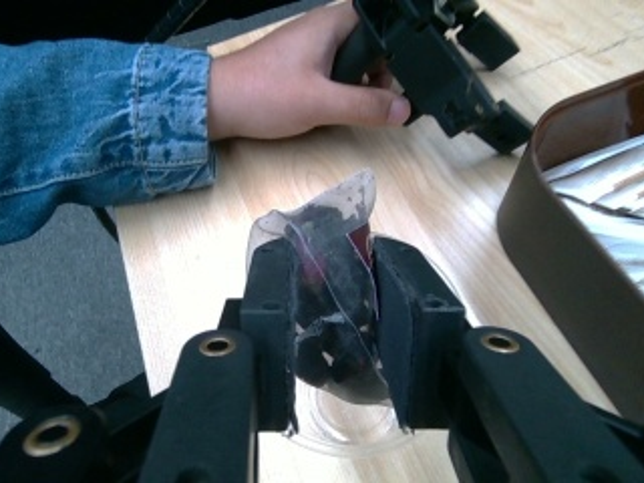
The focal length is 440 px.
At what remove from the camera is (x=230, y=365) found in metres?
0.064

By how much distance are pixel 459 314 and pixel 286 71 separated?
0.670ft

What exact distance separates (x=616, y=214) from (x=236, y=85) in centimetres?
20.5

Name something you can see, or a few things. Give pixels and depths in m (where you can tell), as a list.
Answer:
- denim sleeve (23, 141): 0.219 m
- small clear packet (329, 280)

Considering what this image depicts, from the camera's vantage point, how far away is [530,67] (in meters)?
0.319

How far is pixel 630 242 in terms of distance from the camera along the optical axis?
18.6 cm

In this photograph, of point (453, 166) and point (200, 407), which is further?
point (453, 166)

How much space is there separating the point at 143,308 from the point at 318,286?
18.2 cm

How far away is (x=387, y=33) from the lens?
0.218 meters

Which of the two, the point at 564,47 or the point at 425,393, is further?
the point at 564,47

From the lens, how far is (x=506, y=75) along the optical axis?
316 millimetres

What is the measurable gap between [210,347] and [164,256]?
205 millimetres

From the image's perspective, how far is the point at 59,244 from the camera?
3.886 feet

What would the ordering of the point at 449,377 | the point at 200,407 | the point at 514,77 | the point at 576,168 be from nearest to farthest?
1. the point at 200,407
2. the point at 449,377
3. the point at 576,168
4. the point at 514,77

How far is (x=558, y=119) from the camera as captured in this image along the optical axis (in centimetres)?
21.5

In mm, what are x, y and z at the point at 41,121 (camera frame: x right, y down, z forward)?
(-148, -63, 221)

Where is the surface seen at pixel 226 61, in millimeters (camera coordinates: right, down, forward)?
(-55, -104, 248)

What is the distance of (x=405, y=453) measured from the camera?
0.197 m
